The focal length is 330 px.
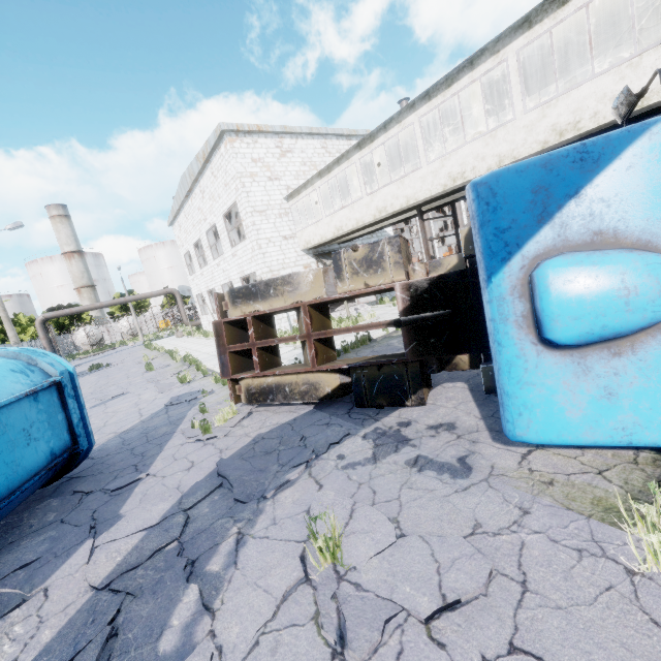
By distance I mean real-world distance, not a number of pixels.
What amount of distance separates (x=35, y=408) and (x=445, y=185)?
39.3ft

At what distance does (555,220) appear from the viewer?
9.84 feet

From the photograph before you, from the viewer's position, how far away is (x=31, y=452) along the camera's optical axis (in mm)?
5332

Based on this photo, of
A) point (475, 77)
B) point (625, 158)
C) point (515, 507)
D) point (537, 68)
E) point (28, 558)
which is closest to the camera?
point (625, 158)

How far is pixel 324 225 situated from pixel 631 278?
1536 cm

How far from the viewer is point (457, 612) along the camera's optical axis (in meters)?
2.49

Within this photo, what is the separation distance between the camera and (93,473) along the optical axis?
257 inches

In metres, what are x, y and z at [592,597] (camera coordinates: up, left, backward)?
(-1.92, -1.88, -2.38)

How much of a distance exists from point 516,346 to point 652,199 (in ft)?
5.13

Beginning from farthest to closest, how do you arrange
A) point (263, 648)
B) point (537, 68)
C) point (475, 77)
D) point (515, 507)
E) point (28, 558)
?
point (537, 68)
point (475, 77)
point (28, 558)
point (515, 507)
point (263, 648)

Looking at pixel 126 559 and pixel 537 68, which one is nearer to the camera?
pixel 126 559

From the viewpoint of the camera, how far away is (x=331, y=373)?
275 inches

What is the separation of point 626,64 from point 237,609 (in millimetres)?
11411

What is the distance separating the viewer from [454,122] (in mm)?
13602

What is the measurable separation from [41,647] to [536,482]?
16.6ft

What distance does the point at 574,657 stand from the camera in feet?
6.82

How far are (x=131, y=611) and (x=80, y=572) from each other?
1314mm

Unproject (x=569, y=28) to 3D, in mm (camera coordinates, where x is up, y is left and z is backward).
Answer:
(8662, -6856, -9477)

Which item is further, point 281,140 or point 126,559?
point 281,140

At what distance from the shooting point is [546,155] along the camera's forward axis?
300 centimetres

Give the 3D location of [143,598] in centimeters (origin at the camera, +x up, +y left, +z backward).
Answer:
(-259, 181, -320)

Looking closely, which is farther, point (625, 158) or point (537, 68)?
point (537, 68)

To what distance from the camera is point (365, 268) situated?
6246 millimetres
